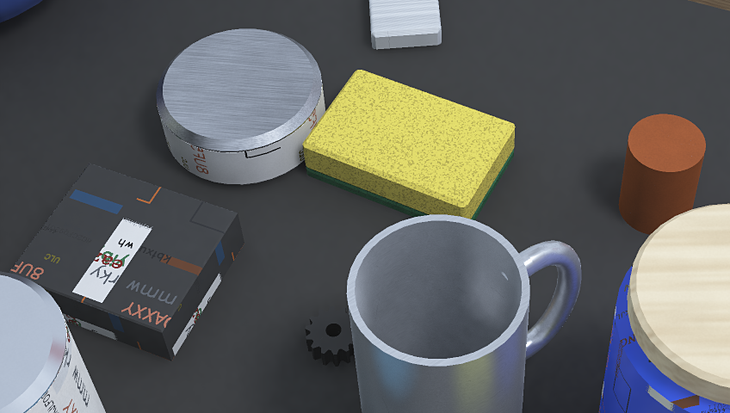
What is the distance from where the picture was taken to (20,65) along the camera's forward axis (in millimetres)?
738

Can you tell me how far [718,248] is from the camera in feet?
1.566

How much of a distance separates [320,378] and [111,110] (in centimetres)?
20.6

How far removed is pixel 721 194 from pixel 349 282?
0.240 m

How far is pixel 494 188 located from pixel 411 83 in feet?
0.278

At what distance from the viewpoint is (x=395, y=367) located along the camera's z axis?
48.6 centimetres

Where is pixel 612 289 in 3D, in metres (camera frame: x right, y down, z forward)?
(0.117, 0.039, 0.623)

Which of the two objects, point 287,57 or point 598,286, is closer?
point 598,286

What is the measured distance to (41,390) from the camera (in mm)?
484

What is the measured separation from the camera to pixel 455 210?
2.076 ft

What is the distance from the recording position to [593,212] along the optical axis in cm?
65.1

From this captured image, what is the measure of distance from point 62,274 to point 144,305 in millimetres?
45

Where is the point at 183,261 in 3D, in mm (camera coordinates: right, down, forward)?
(-84, 25, 616)

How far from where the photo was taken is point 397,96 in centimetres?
67.2

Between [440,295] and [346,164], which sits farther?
[346,164]

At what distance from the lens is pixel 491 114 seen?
0.695 m

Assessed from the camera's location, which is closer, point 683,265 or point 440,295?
point 683,265
